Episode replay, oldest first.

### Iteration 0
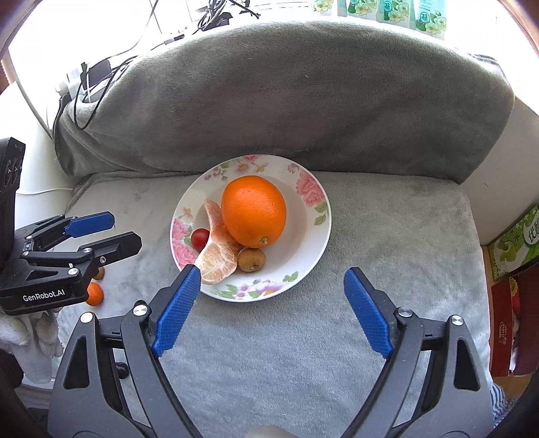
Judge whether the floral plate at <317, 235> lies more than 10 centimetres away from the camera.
yes
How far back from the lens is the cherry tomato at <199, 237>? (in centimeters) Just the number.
21.0
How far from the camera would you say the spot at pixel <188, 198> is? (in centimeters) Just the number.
24.5

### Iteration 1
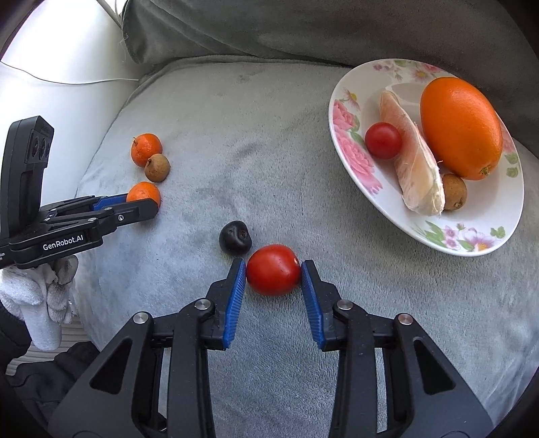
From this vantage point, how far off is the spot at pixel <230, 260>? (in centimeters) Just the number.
14.5

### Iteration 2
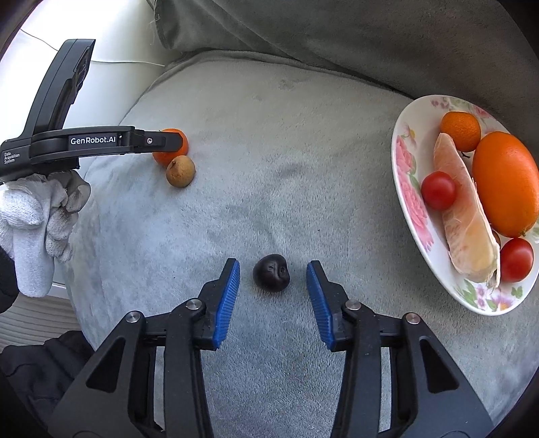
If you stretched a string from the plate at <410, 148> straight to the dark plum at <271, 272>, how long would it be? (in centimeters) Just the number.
12.4
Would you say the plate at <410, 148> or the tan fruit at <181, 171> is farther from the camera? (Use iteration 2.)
tan fruit
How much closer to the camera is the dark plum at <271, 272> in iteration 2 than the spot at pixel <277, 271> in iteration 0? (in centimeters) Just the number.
7.4
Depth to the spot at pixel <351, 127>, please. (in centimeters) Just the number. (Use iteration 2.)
15.8
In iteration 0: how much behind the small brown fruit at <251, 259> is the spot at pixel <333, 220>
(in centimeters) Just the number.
3.6
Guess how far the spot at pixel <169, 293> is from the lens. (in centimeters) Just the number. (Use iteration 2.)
14.4
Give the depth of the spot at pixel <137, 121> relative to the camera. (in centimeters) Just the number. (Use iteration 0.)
20.4
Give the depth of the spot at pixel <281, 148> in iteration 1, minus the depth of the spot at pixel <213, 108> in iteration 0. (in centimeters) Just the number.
-3.6
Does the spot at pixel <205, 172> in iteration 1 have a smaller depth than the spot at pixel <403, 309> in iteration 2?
no
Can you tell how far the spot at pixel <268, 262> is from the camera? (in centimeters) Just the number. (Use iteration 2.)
12.2
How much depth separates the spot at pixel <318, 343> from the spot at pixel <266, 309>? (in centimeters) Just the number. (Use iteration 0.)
2.6
